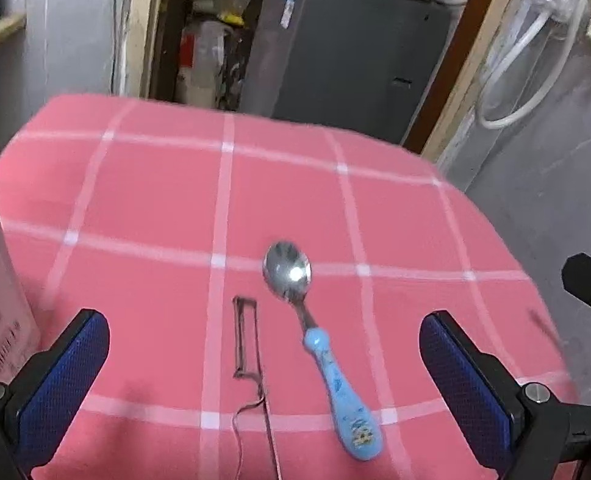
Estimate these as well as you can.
**Question:** How far is the pink checked tablecloth at x=173, y=208 located from the grey cabinet at x=344, y=55? A rough figure will do.
**Answer:** Roughly 920 mm in a straight line.

**Question:** How far is the thin metal peeler at x=254, y=421 located from the spoon at x=319, y=343? A rough figure will do.
**Answer:** Roughly 63 mm in a straight line.

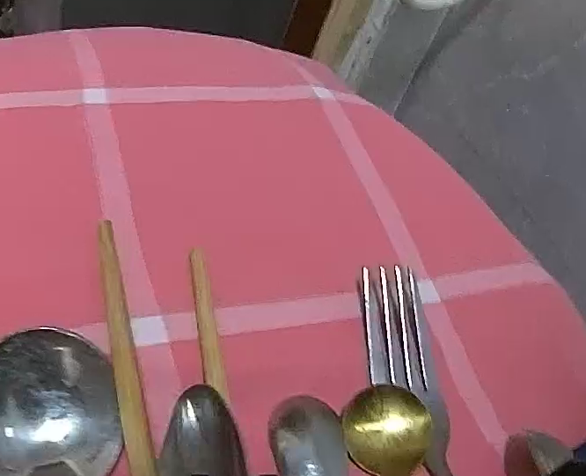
**Question:** How far is the little gold round-bowled spoon at x=385, y=428 located from the wider steel spoon at x=42, y=410? A rough figure will do.
**Answer:** Roughly 94 mm in a straight line.

**Question:** How far is the steel four-tined fork at x=394, y=322 located from the plain steel spoon at x=207, y=441? A rough figure will do.
**Answer:** Roughly 82 mm in a straight line.

